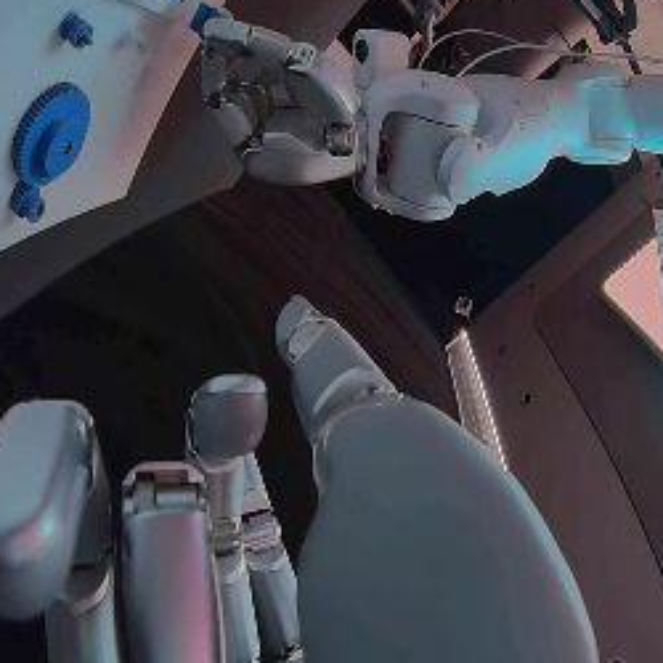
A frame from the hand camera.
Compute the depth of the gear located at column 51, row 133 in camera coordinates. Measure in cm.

It's roughly 18.1 cm from the lens.

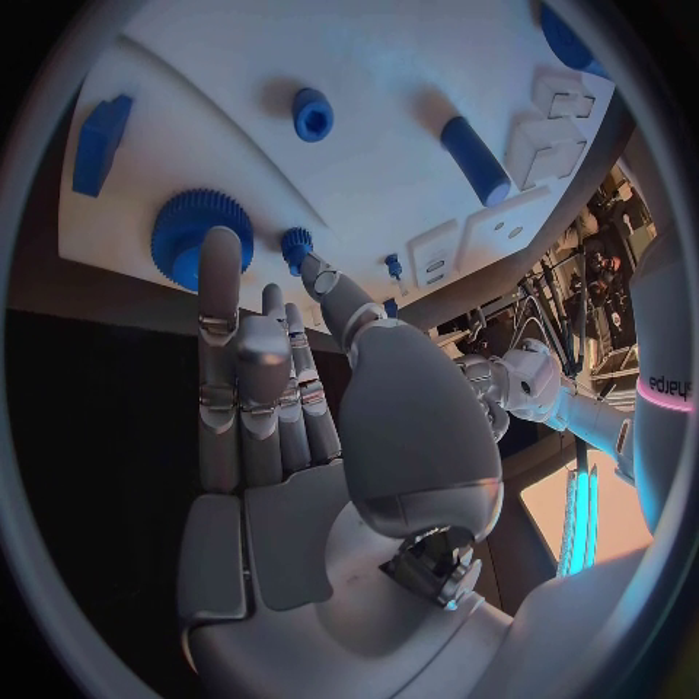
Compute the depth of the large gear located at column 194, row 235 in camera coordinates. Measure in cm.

It's roughly 7.1 cm from the lens.

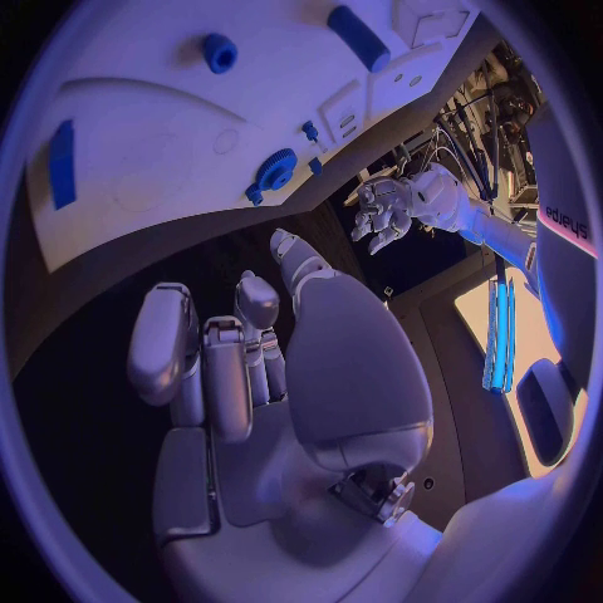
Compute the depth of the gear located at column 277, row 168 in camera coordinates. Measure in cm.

It's roughly 19.0 cm from the lens.

